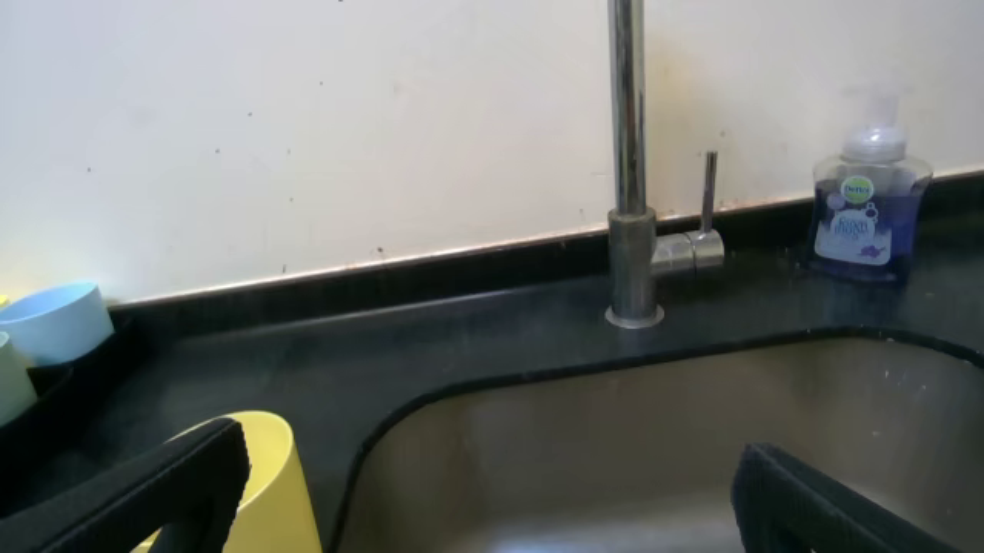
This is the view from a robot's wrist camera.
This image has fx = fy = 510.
Query: With one ping from a sonar on the camera, would it pick up the echo off the yellow cup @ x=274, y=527 before the one off the faucet?
Result: yes
Query: Which of the faucet or the yellow cup could be slid left, as the camera sees it, without getting any closer to the other?
Result: the yellow cup
Query: If the yellow cup and the faucet were swept leftward together in the camera's view, which of the faucet or the yellow cup would be at the back, liable to be bumped from behind?
Result: the faucet
Query: Would a student be correct in claiming the camera is closer to the faucet than to the yellow cup?
Result: no
